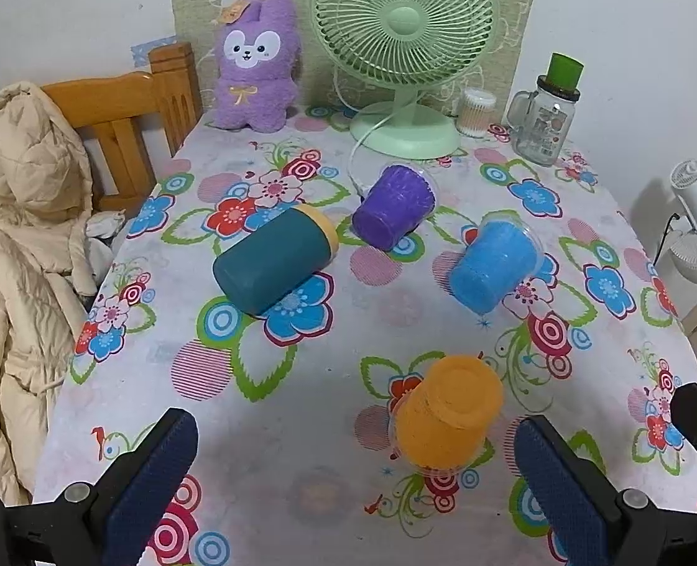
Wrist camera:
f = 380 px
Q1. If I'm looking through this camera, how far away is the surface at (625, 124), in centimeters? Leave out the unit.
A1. 60.1

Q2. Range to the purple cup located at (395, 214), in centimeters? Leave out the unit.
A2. 37.0

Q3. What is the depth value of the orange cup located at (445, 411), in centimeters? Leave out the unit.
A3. 21.3

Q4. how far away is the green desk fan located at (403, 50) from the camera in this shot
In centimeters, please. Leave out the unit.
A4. 37.5

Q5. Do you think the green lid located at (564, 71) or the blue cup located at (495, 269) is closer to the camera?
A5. blue cup

